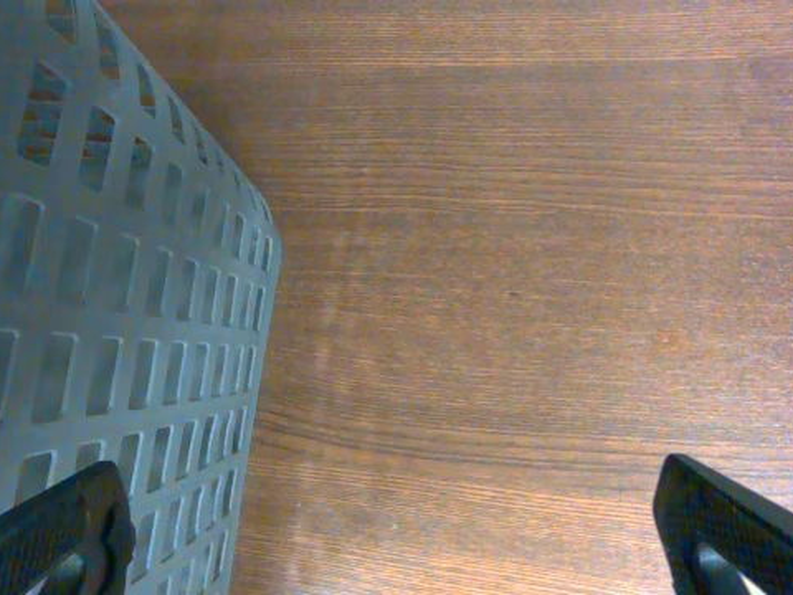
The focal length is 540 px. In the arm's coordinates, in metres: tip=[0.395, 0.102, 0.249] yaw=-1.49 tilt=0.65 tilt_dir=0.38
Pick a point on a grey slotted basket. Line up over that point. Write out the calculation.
Grey slotted basket: at (86, 331)
Where the gripper would land: (479, 414)
Error right in the image ≈ -0.115 m
Error up in the image ≈ 0.034 m
Image right, in the arm's axes = (cos(yaw), sin(yaw)) = (cos(-1.49), sin(-1.49)) = (0.081, -0.997)
Image up, in the arm's axes = (-sin(yaw), cos(yaw)) = (0.997, 0.081)
Move = error right × image right + error up × image up = -0.115 × (0.081, -0.997) + 0.034 × (0.997, 0.081) = (0.025, 0.117) m
Goal = tip + move = (0.395, 0.102) + (0.025, 0.117) = (0.420, 0.219) m
Distance to move = √(0.025² + 0.117²) = 0.120 m
Lined up before the move (within 0.02 m)? 0.120 ≥ 0.02, so no
